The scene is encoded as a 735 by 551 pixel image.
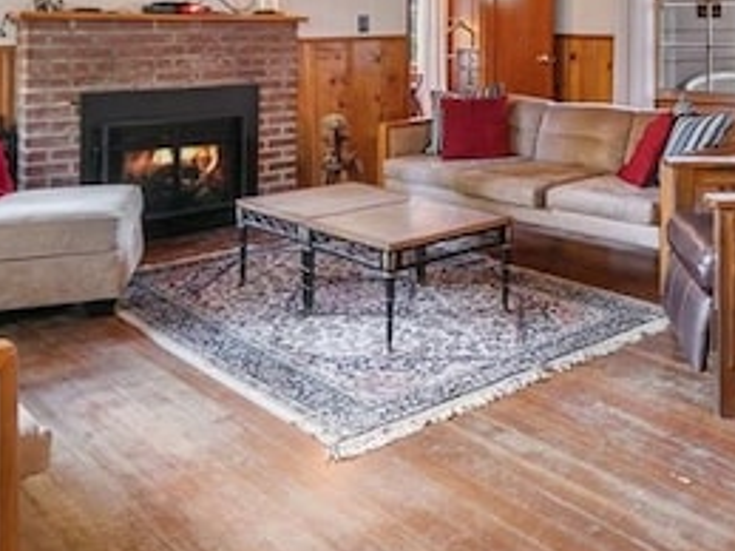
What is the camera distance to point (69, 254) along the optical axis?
4.32m

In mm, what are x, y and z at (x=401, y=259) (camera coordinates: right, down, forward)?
(140, -63, 3713)

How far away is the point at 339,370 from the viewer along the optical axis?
3.53m

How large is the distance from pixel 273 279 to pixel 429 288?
79 cm

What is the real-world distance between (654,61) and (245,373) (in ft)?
13.4

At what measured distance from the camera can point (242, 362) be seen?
3.68m

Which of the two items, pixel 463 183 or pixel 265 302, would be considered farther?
pixel 463 183

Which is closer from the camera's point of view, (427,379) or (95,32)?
(427,379)

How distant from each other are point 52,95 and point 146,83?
54 centimetres

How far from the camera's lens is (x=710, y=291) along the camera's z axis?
3.02m

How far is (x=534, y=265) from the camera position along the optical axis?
16.1ft

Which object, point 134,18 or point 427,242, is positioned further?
point 134,18

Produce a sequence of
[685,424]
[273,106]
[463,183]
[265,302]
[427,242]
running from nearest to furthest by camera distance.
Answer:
[685,424], [427,242], [265,302], [463,183], [273,106]

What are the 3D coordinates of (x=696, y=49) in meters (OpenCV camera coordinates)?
(2.23, -1.53, 6.21)

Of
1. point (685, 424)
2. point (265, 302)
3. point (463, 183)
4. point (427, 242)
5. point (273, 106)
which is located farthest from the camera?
point (273, 106)

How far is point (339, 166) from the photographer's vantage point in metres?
7.04

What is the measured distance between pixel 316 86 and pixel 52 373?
370 centimetres

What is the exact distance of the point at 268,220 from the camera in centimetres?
445

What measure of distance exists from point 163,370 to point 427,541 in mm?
1588

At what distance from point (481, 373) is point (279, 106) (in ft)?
12.0

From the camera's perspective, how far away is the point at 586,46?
22.7ft

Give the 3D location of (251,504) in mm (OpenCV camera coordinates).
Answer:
(-276, 576, 2645)

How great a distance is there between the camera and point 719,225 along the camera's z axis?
2.86 metres
